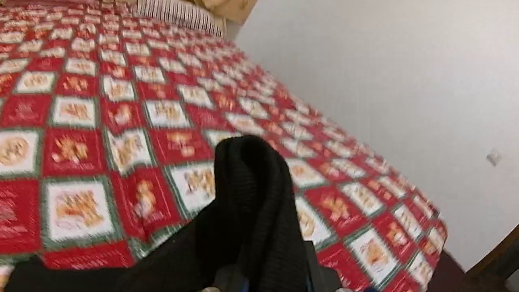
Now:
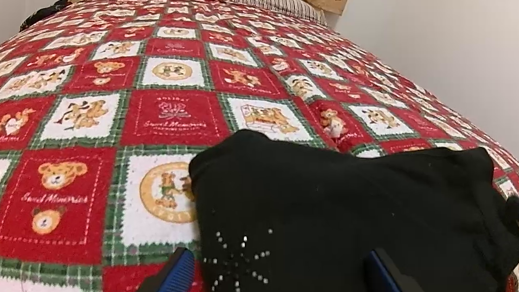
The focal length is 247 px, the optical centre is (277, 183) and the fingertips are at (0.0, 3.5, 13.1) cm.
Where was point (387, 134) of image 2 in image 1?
[199, 208]
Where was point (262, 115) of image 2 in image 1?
[73, 205]
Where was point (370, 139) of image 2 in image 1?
[176, 220]
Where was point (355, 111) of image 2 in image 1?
[175, 179]
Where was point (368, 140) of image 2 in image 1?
[173, 221]
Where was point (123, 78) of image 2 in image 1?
out of view
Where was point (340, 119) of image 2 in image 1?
[153, 194]
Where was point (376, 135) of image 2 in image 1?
[186, 212]
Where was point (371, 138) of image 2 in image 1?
[178, 217]
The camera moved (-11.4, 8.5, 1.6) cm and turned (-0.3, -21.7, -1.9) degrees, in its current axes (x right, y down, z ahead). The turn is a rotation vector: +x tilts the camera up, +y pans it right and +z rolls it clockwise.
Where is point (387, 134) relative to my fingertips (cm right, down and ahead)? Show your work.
Match in image 1: (199, 208)
Lens distortion: too large to triangulate
Depth ≈ 27.2 cm
Right of the camera ≈ 13.1 cm
Down from the camera ≈ -5.8 cm
Offset = (right, down, depth) - fingertips = (13.1, -5.8, 27.2) - (0.0, 3.5, 13.1) = (13.1, -9.3, 14.1) cm
Would closing now pinch that exact spot? no
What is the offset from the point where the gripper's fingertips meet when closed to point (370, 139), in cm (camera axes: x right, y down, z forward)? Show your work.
Match in image 1: (176, 220)
Lens distortion: too large to triangulate
Depth ≈ 25.8 cm
Right of the camera ≈ 10.3 cm
Down from the camera ≈ -4.9 cm
Offset = (right, down, depth) - fingertips = (10.3, -4.9, 25.8) - (0.0, 3.5, 13.1) = (10.3, -8.4, 12.7) cm
Would closing now pinch that exact spot? no
